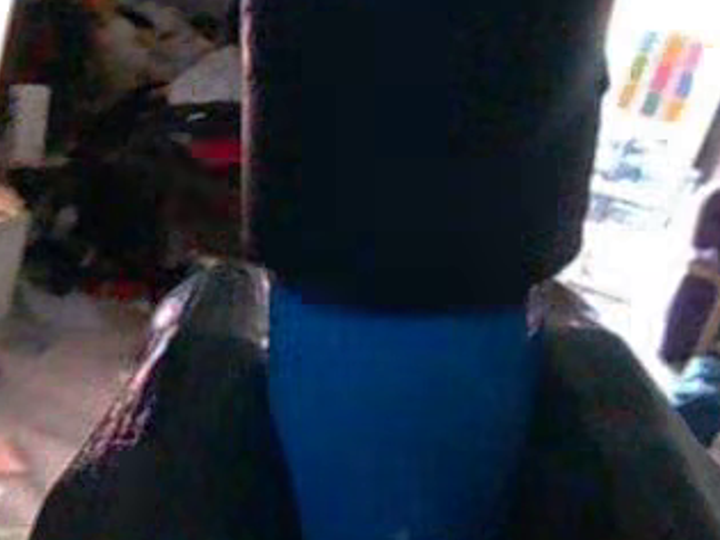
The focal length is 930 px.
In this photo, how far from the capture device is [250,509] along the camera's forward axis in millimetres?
63

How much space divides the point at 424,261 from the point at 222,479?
0.02m

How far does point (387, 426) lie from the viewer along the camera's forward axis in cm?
6.4

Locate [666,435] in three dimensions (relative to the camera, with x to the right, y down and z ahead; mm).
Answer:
(21, 12, 67)

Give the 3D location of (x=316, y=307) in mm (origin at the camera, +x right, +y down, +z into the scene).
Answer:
(-3, 3, 63)

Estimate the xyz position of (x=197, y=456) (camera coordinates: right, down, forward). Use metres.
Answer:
(-0.011, 0.013, 0.062)

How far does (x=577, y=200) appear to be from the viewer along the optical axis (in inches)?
2.57

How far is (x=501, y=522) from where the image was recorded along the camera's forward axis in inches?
2.80

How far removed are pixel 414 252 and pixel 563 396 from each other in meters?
0.02

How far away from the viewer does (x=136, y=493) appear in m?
0.06

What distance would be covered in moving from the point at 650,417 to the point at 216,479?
0.03m

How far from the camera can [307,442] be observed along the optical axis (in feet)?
0.22

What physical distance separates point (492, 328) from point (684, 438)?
18mm

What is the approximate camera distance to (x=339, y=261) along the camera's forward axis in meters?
0.06

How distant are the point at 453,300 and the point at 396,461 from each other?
1.2 centimetres

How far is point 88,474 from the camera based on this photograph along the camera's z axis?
0.210ft

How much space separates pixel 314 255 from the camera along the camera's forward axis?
0.06 m
